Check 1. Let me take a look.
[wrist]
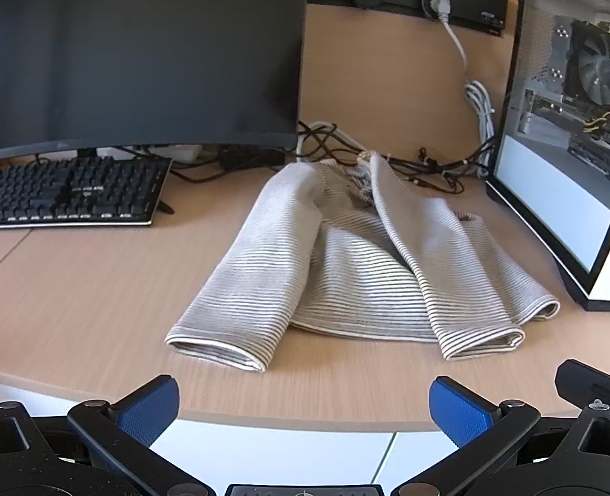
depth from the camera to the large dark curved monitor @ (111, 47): 0.45m
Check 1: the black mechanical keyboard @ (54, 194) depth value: 0.47m
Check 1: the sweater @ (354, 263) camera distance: 0.39m
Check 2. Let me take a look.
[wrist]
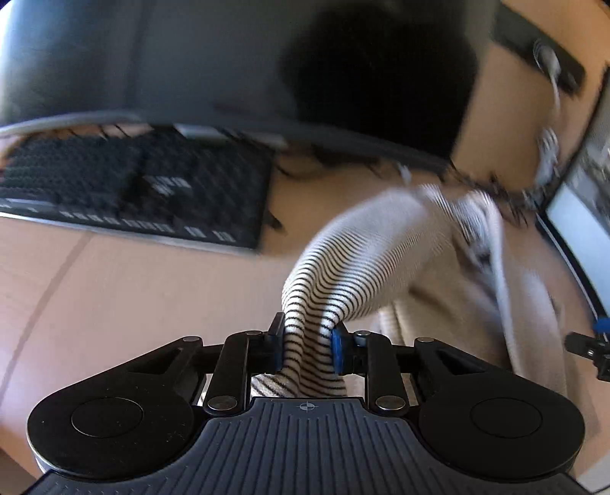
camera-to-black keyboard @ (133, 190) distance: 0.25m
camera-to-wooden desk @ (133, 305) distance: 0.21m
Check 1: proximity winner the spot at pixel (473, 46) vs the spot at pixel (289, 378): the spot at pixel (289, 378)
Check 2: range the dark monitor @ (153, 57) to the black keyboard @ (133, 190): 0.15m
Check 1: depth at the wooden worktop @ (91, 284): 0.37m
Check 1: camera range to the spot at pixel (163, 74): 0.47m
